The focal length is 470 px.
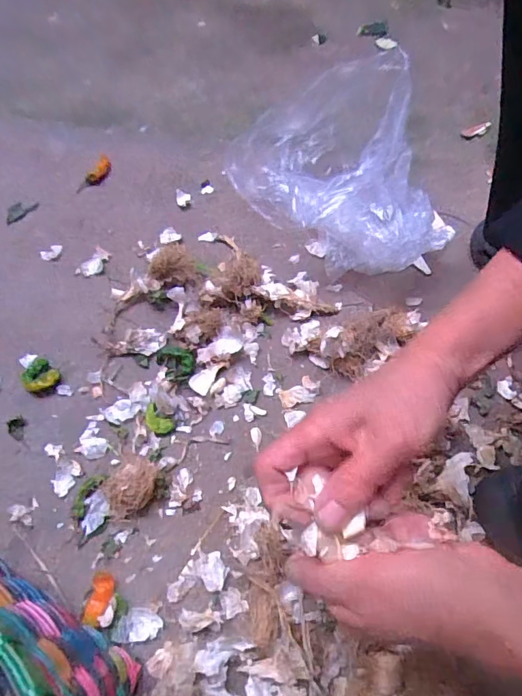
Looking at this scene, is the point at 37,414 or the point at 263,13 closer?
the point at 37,414

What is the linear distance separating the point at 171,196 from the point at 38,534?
0.448 m

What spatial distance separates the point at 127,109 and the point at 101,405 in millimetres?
533

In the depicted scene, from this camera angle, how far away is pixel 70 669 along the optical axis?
29.2 centimetres

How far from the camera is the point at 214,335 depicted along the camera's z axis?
1.793 feet

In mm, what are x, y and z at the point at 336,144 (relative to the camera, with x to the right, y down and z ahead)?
(104, -277, 642)

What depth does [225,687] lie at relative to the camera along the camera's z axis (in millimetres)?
398

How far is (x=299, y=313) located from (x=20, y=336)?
0.340 meters

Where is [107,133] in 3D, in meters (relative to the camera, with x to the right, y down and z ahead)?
(-0.226, -0.316, 0.692)

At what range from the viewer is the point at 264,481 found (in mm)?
274

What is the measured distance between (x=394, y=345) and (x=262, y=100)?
21.84 inches

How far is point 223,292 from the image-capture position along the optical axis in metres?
0.556

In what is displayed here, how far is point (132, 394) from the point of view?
0.528m

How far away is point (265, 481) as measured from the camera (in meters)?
0.274

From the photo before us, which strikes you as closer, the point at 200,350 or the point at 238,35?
the point at 200,350

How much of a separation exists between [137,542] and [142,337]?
226 mm

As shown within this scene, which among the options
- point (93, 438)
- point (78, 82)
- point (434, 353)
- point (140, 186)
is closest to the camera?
point (434, 353)

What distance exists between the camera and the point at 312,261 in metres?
0.608

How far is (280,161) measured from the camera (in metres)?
0.640

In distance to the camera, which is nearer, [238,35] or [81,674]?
[81,674]

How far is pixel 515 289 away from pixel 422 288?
0.316 m

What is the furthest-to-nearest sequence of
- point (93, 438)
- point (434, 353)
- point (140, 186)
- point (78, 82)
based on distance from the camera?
point (78, 82) > point (140, 186) > point (93, 438) > point (434, 353)

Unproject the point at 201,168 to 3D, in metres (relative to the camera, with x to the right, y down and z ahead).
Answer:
(-0.087, -0.263, 0.688)
